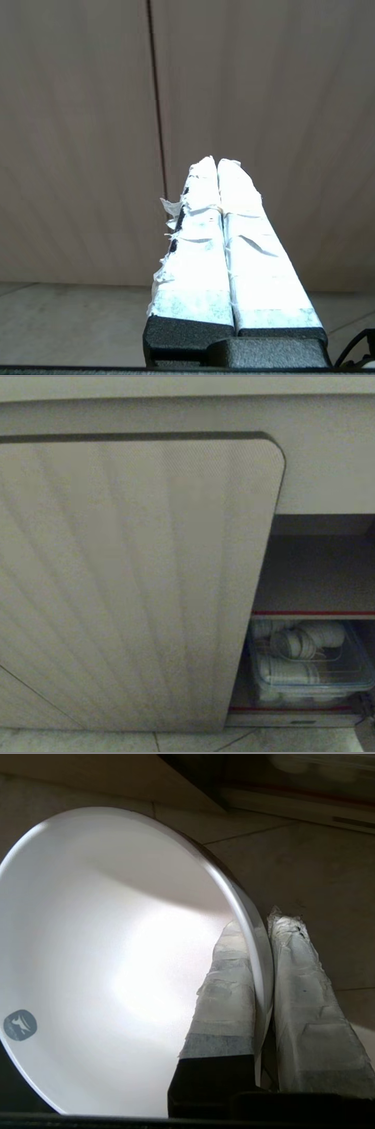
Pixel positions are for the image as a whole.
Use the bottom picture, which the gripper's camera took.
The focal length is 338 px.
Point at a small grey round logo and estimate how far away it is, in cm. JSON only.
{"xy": [19, 1025], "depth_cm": 13.8}
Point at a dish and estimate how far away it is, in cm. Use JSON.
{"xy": [108, 961], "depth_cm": 15.9}
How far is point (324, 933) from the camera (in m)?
0.659
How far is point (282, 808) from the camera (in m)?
0.590
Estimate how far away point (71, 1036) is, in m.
0.147
